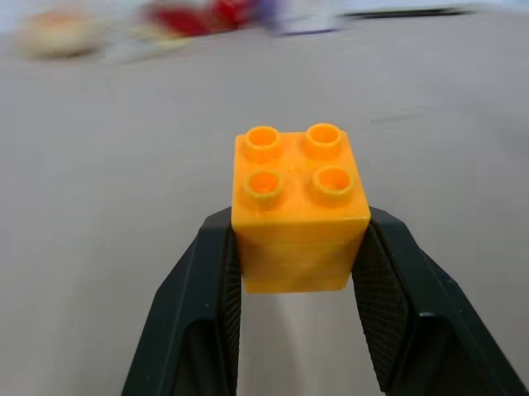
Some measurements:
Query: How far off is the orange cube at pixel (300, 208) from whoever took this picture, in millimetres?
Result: 77 mm
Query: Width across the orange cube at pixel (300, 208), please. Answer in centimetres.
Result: 3.2 cm
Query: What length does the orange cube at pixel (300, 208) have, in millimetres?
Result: 46 mm
